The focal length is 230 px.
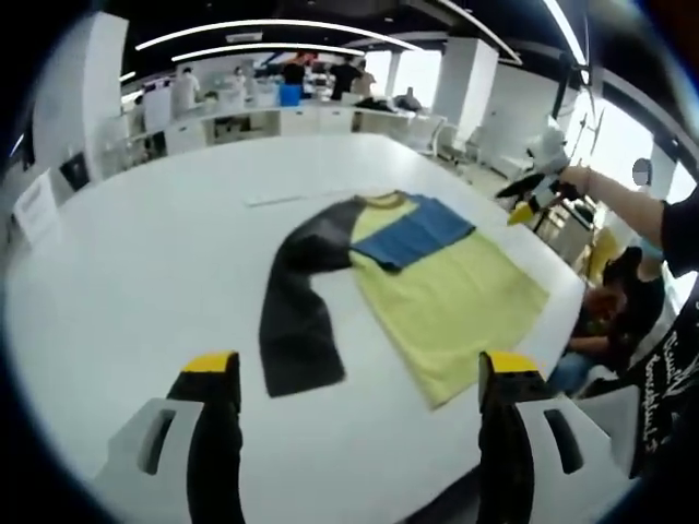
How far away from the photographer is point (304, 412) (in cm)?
19.0

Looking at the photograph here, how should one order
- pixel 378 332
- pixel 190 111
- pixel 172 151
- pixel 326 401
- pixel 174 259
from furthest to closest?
pixel 190 111
pixel 172 151
pixel 174 259
pixel 378 332
pixel 326 401

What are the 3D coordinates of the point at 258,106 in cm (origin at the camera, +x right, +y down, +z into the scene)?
(-97.8, -148.9, 176.2)

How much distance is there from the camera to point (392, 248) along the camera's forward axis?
0.395 metres

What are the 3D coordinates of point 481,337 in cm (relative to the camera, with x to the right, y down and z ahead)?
(17.2, 11.1, 28.1)

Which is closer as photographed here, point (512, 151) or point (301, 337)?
point (301, 337)

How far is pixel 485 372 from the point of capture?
8.6 cm

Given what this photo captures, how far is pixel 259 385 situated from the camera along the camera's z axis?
201 millimetres

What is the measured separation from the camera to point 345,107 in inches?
84.70

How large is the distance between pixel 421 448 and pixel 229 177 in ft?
2.272

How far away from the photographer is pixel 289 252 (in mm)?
334

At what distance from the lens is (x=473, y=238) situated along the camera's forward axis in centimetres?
47.1

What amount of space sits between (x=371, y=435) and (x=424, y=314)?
0.173 meters

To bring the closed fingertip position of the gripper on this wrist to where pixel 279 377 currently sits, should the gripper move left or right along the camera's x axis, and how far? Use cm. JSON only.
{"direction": "left", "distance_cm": 8.1}

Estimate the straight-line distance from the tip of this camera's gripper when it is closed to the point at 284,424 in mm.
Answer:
140

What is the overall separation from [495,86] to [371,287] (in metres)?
5.508

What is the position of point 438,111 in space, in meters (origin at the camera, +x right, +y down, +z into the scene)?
(1.668, -3.053, 3.928)

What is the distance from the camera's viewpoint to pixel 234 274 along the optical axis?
12.03 inches

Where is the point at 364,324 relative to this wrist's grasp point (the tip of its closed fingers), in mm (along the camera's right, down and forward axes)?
(10, 32, 157)

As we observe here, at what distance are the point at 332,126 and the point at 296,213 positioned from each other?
2196mm

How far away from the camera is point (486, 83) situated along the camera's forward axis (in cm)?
301.2

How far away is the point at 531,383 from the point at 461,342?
0.225m

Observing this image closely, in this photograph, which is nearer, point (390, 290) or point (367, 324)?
point (367, 324)

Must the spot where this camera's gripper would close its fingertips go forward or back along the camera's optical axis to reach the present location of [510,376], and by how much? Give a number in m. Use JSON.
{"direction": "back", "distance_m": 0.050}

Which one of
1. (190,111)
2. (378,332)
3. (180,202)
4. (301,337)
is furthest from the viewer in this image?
(190,111)

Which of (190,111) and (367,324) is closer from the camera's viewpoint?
(367,324)

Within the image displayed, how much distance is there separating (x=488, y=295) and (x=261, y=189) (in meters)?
0.528
